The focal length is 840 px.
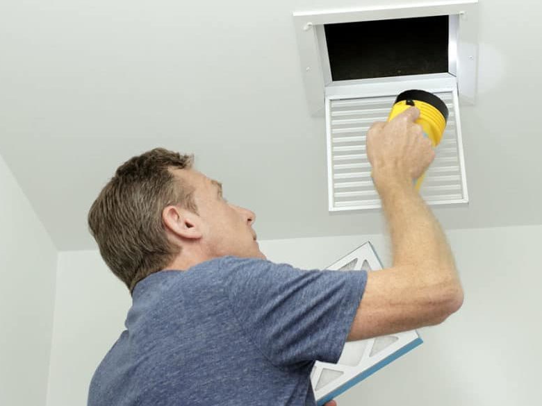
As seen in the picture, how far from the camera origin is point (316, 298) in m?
1.19

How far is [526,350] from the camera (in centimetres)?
224

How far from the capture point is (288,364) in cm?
122

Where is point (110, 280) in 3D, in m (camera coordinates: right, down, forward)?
(-0.48, 0.23, 2.50)

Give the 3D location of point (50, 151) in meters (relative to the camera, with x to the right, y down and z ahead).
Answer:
(-0.58, -0.13, 2.21)

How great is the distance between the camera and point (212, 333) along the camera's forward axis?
120 centimetres

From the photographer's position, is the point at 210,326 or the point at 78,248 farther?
the point at 78,248

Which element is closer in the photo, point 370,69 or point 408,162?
point 408,162

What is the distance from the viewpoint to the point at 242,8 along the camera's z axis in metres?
1.83

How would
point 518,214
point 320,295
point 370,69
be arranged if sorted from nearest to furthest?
point 320,295 < point 370,69 < point 518,214

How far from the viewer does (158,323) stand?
48.4 inches

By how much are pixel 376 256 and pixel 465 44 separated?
1.77 feet

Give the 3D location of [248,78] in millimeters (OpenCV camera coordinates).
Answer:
(-53, -294, 1984)

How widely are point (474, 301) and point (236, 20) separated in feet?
3.42

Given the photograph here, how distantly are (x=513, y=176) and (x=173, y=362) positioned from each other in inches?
52.1

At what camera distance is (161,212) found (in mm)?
1410

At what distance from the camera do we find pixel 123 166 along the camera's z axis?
1.52m

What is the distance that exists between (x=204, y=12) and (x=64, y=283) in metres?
1.04

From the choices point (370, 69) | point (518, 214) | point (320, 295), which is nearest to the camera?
point (320, 295)

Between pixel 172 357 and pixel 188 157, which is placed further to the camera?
pixel 188 157

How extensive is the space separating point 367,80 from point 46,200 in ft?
3.19

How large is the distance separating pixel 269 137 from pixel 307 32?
0.36m

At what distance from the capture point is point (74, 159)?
2.23m
